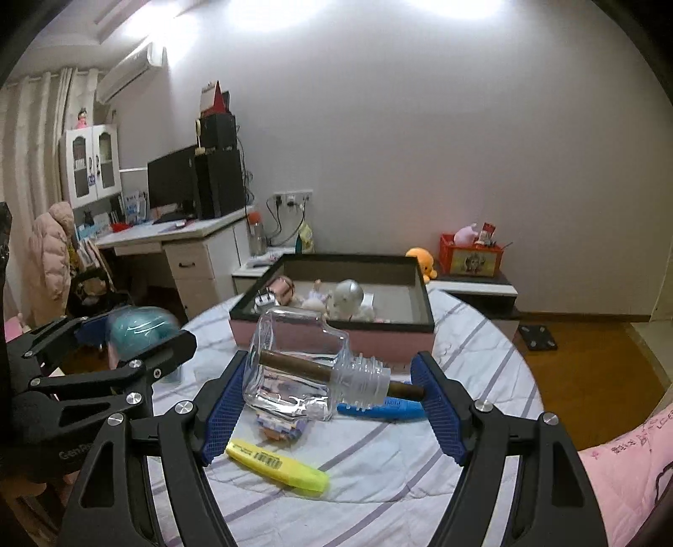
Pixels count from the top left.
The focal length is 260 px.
please estimate depth for the point at (239, 171)
In mm, please. Just the number. 1323
which of the point at (313, 223) and the point at (316, 279) does the camera see from farther away point at (313, 223)
What depth does the camera see the point at (273, 408) at in mm? Just the number. 101
Depth order question: does the point at (519, 295) come after the point at (296, 366) going away from the camera? yes
Work out how far the point at (469, 315) is from the camera's viewpoint. In mm, please. Just the number. 396
